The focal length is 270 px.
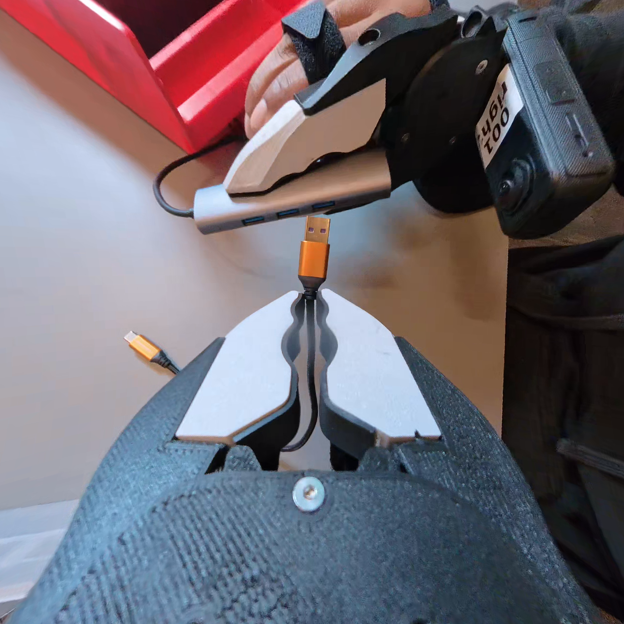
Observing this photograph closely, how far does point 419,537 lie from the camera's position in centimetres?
4.4

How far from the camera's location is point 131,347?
0.204 m

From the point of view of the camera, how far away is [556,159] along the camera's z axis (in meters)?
0.110

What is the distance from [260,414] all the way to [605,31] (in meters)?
0.354

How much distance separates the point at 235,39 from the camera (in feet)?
0.867

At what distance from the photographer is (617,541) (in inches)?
7.42

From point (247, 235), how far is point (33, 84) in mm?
222

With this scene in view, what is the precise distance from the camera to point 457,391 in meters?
0.076

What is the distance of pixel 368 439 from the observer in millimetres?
65

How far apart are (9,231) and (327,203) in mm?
253

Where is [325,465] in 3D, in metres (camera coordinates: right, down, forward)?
(0.011, 0.125, 0.218)

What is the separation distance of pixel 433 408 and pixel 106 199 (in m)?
0.282

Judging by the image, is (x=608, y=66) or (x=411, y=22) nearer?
(x=411, y=22)

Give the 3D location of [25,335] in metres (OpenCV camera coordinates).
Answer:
(-0.214, 0.017, 0.198)

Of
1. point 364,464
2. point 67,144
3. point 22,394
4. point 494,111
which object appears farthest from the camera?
point 67,144

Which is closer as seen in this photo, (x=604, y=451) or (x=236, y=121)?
(x=604, y=451)

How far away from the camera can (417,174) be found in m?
0.182
